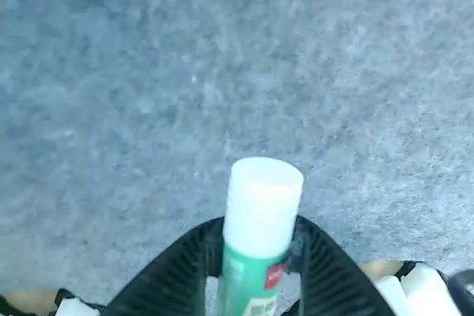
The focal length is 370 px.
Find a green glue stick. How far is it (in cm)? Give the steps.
Position in the image: (251, 230)
Edges: (224, 253), (283, 263)
Size in pixels = sqrt((283 - 224)^2 + (263 - 253)^2) = 60 px
Physical size ≈ 1.8 cm
Distance from the camera = focal length * physical size / size in pixels = 370 * 1.8 / 60 = 11.1 cm
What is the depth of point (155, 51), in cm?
15.8
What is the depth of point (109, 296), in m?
0.239
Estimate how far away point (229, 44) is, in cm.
16.1
